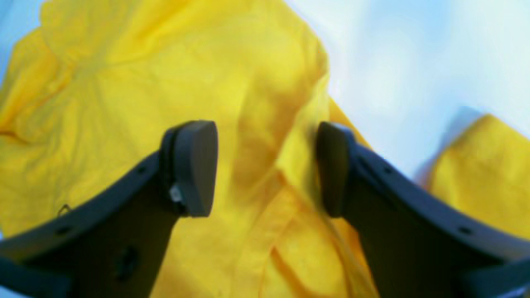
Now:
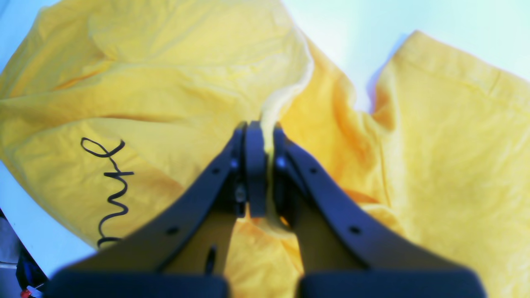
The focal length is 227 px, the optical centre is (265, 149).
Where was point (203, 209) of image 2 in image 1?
on the gripper
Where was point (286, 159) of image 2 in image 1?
on the gripper
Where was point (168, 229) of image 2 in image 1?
on the gripper
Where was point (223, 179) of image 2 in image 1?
on the gripper
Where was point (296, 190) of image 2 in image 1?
on the gripper
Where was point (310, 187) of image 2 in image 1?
on the gripper
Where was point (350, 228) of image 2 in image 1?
on the gripper
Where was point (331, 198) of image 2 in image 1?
on the gripper
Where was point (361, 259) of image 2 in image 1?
on the gripper
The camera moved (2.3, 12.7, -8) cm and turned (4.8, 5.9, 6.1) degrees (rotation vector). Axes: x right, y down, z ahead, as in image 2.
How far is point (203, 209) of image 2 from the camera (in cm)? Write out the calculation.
Match in image 1: it moves with the camera, so can't triangulate
Depth ≈ 6.5 cm
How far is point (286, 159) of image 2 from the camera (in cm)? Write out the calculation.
Match in image 1: it moves with the camera, so can't triangulate
Depth ≈ 9.2 cm
